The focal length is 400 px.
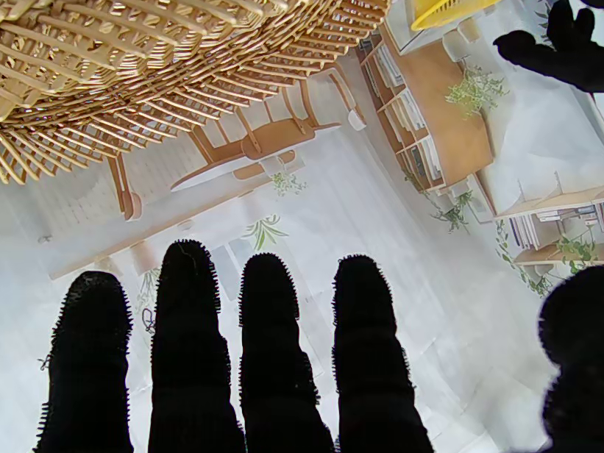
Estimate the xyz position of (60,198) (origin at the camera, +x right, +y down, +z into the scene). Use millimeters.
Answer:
(-384, -45, 624)

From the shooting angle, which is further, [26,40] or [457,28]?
[457,28]

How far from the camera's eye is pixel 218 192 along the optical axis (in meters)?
0.725

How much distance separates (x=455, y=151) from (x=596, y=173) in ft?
1.556

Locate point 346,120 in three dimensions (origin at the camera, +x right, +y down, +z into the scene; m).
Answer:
(0.099, -0.242, 0.938)

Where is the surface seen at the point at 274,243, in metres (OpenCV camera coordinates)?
(-0.052, 0.033, 0.745)

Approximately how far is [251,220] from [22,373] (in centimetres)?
42.6

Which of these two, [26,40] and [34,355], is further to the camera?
[34,355]

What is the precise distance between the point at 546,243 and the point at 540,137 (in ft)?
0.969

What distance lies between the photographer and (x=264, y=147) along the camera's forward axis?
2.584 feet

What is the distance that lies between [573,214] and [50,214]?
132.6 cm

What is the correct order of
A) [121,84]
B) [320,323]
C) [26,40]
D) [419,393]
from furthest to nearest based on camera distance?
[419,393] → [320,323] → [121,84] → [26,40]

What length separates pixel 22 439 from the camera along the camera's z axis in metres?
0.549

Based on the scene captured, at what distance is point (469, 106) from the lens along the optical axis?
1.056m

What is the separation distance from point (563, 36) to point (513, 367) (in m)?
0.833

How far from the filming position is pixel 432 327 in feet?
2.873

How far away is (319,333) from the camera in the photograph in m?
0.751

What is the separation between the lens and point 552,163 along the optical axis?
1139 millimetres

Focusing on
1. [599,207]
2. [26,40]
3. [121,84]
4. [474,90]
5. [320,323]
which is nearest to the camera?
[26,40]

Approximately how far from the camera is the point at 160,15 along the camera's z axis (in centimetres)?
18.5

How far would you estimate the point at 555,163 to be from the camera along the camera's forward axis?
3.747 ft

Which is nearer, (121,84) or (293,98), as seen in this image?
(121,84)

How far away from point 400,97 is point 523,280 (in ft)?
1.938
